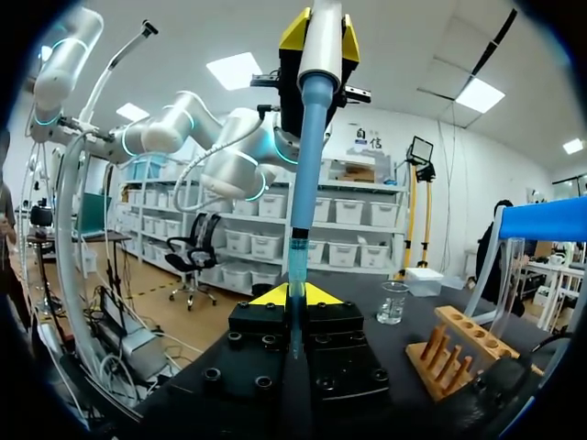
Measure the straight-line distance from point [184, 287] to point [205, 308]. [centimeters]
51 centimeters
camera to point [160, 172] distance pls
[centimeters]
246 centimeters
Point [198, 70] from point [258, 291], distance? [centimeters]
268 centimeters
